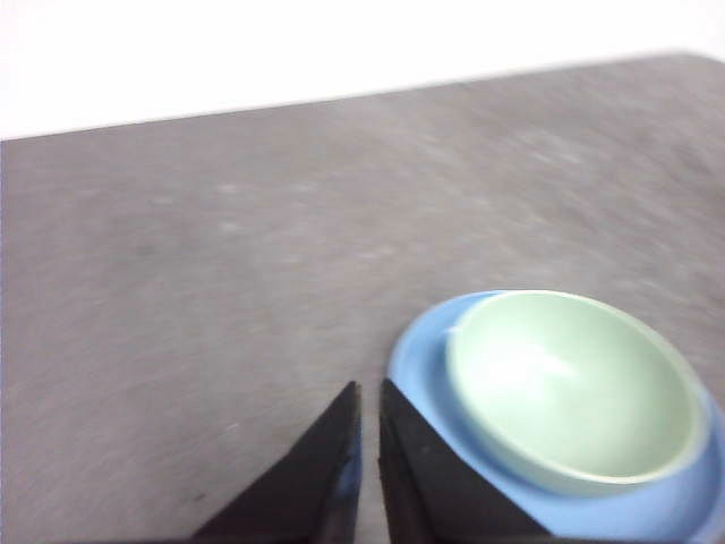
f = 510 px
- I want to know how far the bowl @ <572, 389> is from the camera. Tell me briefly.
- About 0.347 meters from the camera.
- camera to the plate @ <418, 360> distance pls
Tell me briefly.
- The camera is 0.359 meters from the plate @ <418, 360>.
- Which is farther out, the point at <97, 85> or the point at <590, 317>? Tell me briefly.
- It's the point at <97, 85>.
